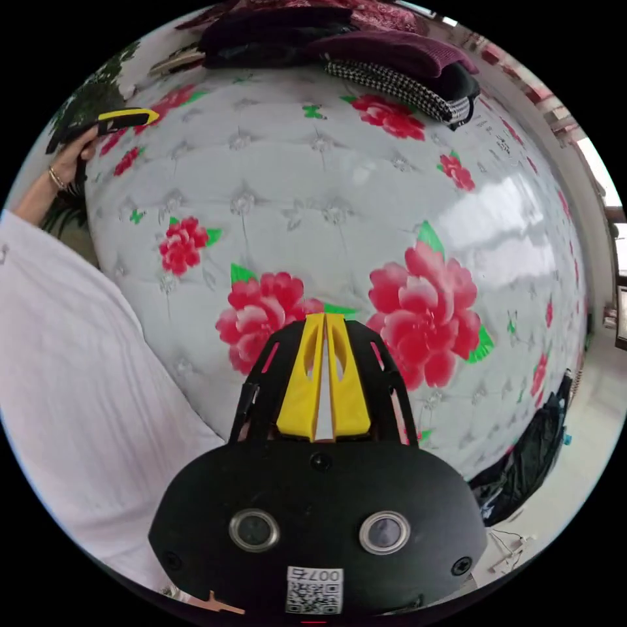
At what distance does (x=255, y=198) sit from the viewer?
0.216m

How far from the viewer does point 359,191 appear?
220 millimetres

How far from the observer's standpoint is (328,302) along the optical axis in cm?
23.6

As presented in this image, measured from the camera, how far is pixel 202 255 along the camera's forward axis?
0.223 m

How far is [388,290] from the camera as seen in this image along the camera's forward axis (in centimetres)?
23.7

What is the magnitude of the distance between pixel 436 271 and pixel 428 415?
247 mm

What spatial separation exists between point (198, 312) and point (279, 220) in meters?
0.170

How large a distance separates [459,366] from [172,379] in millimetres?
487

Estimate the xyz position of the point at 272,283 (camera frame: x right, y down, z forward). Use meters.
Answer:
(-0.055, -0.048, 0.233)

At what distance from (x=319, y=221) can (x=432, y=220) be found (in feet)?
0.599

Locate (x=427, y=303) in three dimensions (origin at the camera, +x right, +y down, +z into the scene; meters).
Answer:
(0.168, -0.025, 0.241)

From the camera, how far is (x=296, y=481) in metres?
0.039

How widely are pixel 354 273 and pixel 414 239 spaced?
0.359ft

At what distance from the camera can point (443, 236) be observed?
0.232 m

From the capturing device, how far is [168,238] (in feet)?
0.706

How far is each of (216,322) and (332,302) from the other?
0.528 feet

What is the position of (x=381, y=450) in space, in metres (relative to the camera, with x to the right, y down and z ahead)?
(0.021, 0.040, 0.046)

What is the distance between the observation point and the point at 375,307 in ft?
0.782
